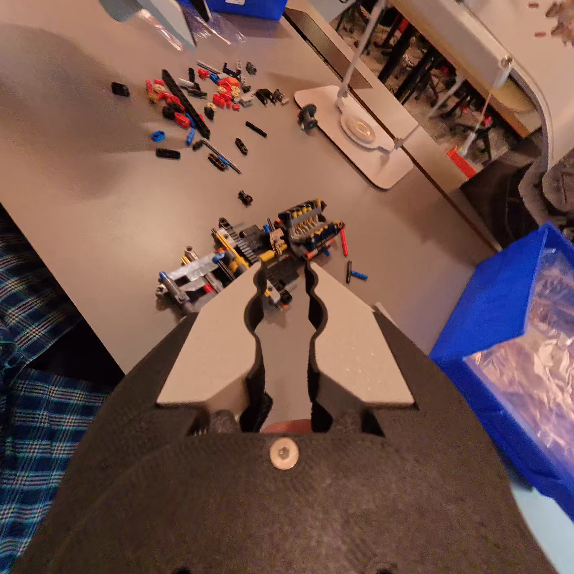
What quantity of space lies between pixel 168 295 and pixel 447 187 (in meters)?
0.574

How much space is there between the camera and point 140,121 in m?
0.255

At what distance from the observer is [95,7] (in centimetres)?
29.4

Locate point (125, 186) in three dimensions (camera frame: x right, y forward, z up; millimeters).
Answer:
(-146, 219, 91)

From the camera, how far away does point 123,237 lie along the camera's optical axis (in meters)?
0.200

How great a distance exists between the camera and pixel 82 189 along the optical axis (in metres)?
0.202

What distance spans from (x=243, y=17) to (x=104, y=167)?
0.457 meters

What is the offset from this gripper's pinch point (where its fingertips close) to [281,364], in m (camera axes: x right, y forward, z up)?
(-0.005, 0.058, -0.083)

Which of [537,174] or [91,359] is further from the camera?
[537,174]

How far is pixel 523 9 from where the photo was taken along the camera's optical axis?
0.266 m

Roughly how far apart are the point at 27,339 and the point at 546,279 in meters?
0.583

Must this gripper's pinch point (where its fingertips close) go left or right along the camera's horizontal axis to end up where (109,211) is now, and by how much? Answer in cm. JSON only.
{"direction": "left", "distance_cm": 15.1}

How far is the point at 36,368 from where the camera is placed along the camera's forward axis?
210 millimetres

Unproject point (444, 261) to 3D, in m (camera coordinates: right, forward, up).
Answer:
(0.251, 0.385, 0.041)

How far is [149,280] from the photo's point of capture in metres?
0.195

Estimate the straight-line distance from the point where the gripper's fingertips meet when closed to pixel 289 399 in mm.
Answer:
119

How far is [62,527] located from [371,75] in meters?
0.828

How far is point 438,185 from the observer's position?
19.38 inches

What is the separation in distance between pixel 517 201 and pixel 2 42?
29.40 inches

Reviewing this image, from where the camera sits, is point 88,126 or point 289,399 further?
point 88,126

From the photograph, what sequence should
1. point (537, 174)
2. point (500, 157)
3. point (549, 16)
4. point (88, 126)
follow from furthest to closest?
point (500, 157) > point (537, 174) > point (549, 16) > point (88, 126)

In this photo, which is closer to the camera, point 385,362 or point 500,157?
point 385,362

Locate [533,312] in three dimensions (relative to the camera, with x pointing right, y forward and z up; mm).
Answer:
(326, 318, -34)

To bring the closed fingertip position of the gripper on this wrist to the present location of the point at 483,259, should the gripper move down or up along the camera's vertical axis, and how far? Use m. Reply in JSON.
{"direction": "up", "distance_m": 0.036}

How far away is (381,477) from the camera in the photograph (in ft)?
0.151

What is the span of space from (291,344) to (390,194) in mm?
323

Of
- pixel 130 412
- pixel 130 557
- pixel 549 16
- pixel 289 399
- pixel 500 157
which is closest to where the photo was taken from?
pixel 130 557
